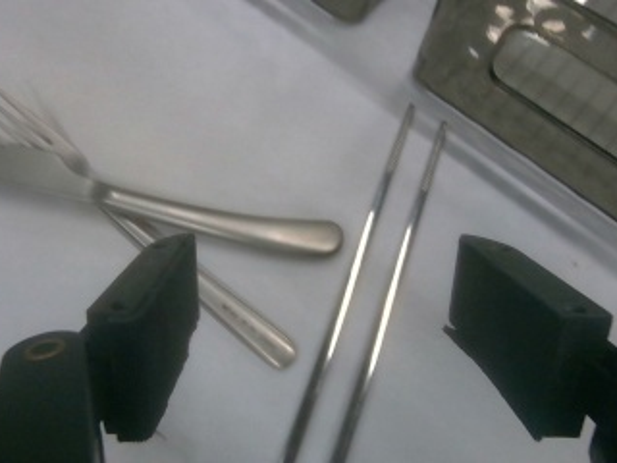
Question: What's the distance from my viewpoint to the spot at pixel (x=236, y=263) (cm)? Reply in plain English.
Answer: It's 19.2 cm away.

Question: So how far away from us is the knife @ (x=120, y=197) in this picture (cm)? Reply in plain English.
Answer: Depth: 18.6 cm.

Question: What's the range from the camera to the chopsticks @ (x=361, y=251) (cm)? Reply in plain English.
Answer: Estimated at 19.6 cm.

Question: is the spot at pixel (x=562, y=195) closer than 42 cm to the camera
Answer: Yes

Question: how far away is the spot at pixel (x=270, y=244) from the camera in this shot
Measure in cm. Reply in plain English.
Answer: Looks like 19.0 cm.

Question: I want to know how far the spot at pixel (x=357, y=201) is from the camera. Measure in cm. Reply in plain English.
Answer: Its depth is about 20.3 cm.

